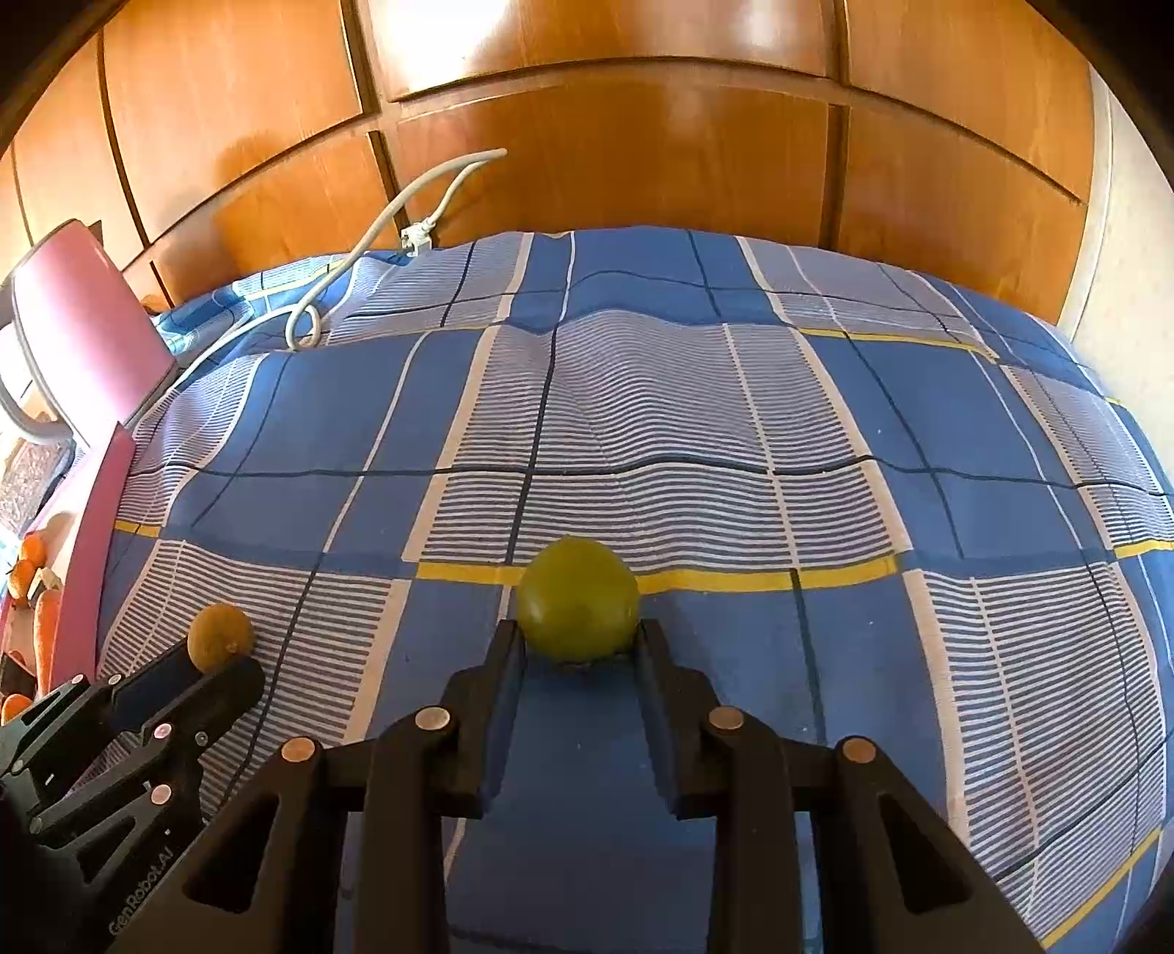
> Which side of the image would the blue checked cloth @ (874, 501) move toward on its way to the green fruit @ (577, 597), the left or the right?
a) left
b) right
a
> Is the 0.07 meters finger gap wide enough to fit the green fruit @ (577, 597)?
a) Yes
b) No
a
